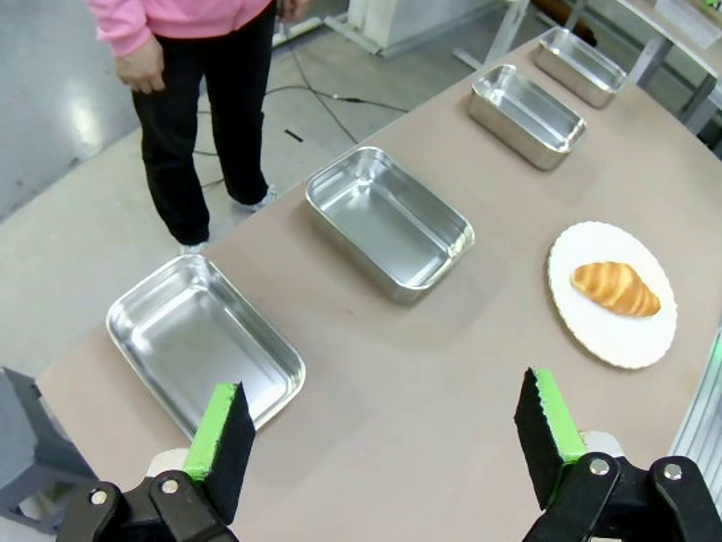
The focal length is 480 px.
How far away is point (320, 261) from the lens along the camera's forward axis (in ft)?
1.825

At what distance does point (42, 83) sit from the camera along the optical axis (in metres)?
1.817

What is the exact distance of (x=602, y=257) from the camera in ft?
2.056

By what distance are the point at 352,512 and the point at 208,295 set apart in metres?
0.270

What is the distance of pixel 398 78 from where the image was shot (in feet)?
7.006

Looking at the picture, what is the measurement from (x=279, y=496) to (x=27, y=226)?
161.4cm

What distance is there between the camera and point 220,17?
0.765 metres

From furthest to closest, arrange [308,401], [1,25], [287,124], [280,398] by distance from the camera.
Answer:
[1,25] → [287,124] → [308,401] → [280,398]

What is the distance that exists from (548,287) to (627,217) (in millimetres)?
234

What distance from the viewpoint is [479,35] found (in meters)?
2.484

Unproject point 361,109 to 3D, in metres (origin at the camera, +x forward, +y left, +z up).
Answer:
(1.994, -0.005, 0.699)

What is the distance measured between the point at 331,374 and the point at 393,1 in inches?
77.15

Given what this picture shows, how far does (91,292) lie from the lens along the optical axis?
142.1 cm

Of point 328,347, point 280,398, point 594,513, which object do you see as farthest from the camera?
point 328,347

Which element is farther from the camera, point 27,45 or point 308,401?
point 27,45

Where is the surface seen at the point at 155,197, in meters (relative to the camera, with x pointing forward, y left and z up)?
(1.282, 0.591, 0.210)

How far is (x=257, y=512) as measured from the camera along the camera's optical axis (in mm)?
412

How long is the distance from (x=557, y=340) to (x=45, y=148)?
199.2 centimetres

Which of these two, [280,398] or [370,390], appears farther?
[370,390]

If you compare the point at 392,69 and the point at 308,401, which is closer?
the point at 308,401

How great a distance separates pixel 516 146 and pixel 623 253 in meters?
0.231

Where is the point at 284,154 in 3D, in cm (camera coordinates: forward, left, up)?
(181.2, 29.5, 45.5)

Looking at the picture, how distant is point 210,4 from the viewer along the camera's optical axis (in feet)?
2.371
